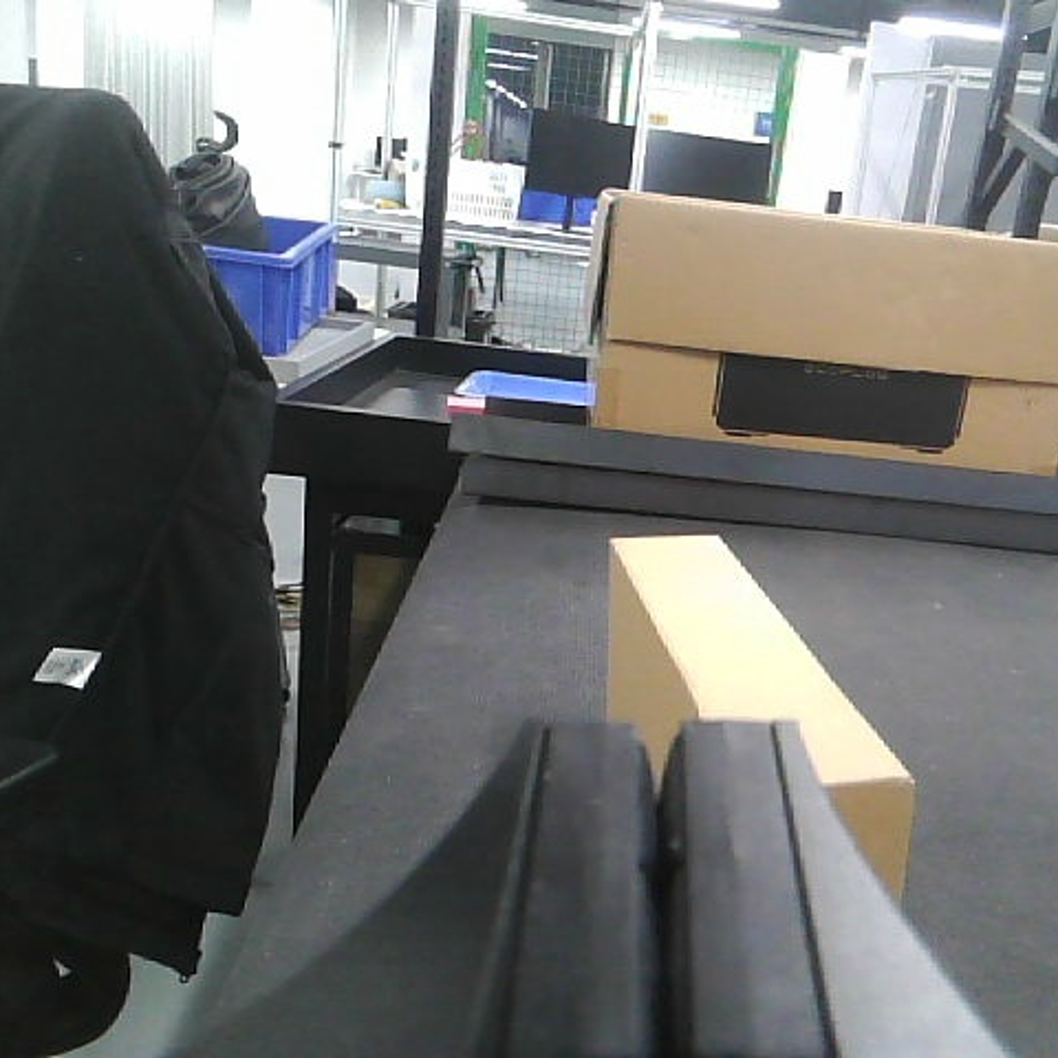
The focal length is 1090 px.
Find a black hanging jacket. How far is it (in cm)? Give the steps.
Position in the image: (93, 508)
Endpoints: (123, 102), (123, 1006)
Apparent size = 1006 - 102 = 904 px
Real size ~ 77.3 cm
Distance from the camera = focal length * real size / apparent size = 1090 * 77.3 / 904 = 93.2 cm
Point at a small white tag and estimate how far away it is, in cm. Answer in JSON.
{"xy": [65, 664], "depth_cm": 83.6}
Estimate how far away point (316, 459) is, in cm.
143.3
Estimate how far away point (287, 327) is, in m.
1.670
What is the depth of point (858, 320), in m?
1.018
